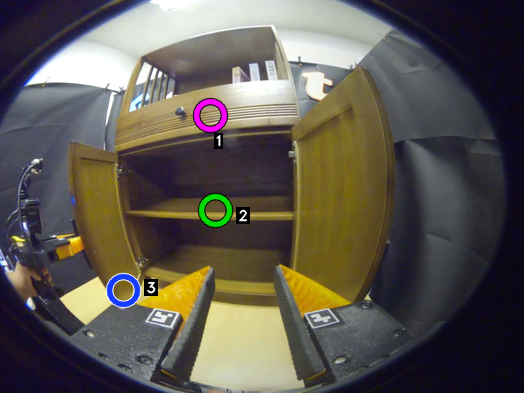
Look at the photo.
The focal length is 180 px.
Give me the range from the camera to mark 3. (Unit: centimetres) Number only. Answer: 35.2
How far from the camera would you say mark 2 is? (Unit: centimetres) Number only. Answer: 47.7
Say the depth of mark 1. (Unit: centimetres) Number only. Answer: 35.5
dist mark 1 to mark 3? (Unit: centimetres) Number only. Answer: 65.1
